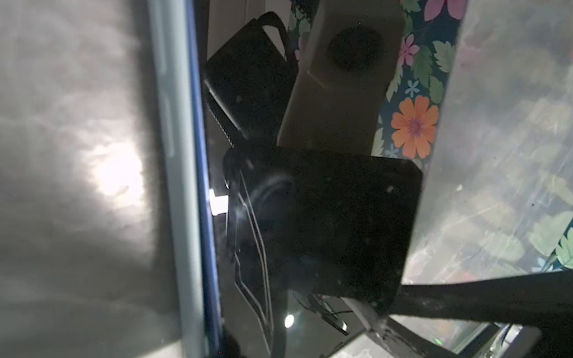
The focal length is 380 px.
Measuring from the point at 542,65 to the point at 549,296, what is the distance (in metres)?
0.113

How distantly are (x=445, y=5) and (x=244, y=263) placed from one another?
0.298 feet

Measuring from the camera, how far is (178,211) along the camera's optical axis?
77 mm

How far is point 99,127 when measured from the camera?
0.058 m

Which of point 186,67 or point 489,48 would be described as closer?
point 186,67

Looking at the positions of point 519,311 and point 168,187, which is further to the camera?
point 519,311

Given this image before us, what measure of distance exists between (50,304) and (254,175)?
48 mm

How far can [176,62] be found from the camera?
0.061 m

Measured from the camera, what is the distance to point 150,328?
3.53 inches

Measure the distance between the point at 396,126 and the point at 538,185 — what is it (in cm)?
25.3

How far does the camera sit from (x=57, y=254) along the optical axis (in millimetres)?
63

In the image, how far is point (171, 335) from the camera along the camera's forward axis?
97 millimetres

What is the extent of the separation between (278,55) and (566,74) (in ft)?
0.739

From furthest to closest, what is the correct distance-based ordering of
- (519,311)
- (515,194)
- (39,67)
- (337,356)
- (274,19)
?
(515,194) > (337,356) > (519,311) > (274,19) > (39,67)

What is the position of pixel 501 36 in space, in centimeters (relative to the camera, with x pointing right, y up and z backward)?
(7.8, 5.0, -15.2)

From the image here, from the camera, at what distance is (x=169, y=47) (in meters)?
0.059

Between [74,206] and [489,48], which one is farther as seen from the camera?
[489,48]

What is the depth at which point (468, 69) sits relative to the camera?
5.74 inches

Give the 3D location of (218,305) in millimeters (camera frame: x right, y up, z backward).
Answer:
(-17, -29, -90)

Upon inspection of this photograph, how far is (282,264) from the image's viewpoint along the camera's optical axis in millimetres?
95

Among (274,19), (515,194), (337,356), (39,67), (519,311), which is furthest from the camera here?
(515,194)

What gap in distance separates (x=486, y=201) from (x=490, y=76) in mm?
104

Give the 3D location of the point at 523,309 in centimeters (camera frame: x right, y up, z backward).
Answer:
(7.5, -3.9, -13.6)
